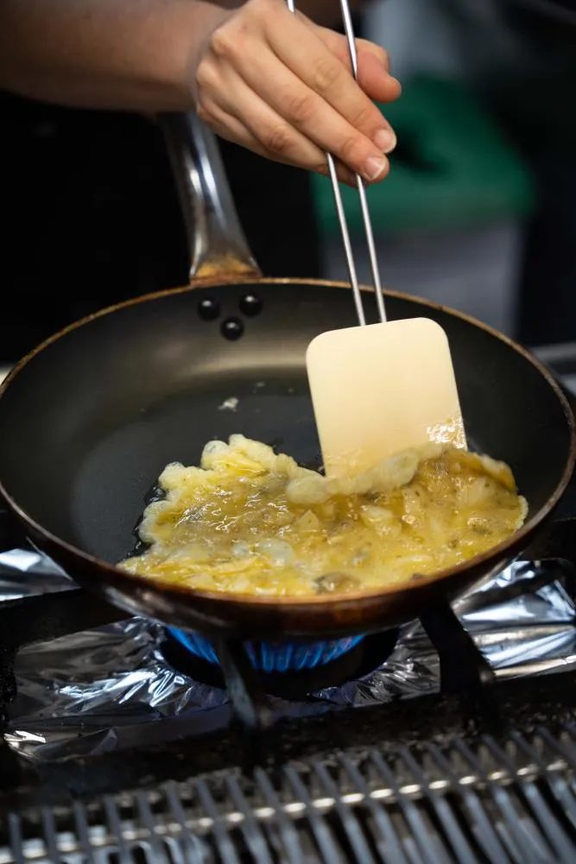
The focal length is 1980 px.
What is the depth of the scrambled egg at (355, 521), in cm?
96.8
